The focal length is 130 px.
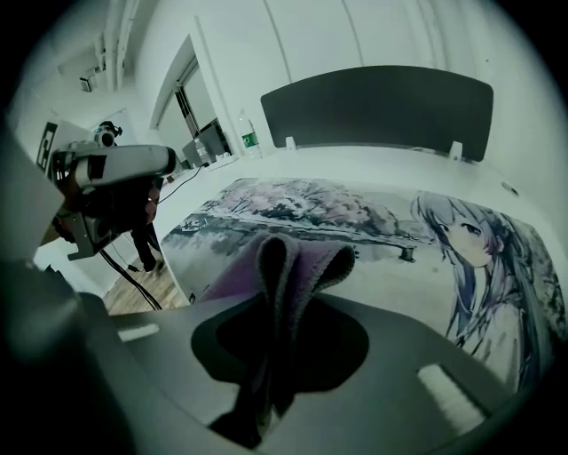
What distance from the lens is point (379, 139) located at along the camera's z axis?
0.337m

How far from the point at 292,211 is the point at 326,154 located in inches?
11.97

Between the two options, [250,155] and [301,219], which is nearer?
[301,219]

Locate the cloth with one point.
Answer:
[297, 266]

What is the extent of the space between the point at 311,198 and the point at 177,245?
27.4 centimetres

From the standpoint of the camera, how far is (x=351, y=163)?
0.304 meters

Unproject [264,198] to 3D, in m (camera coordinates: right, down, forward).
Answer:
(-0.039, -0.049, 0.266)

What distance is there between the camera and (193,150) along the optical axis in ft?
3.271

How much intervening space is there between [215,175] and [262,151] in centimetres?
34.0

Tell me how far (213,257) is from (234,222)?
0.073 meters

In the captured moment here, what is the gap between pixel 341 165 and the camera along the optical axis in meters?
0.303

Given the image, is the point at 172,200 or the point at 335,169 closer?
the point at 335,169

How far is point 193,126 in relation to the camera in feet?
3.759

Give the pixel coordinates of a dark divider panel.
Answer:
[377,110]

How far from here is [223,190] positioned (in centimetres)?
37.8

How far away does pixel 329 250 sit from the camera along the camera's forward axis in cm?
8.2

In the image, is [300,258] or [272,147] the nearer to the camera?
[300,258]

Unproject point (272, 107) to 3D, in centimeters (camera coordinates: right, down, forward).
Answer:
(-4.5, -46.3, 44.3)

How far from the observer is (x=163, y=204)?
1.732 ft
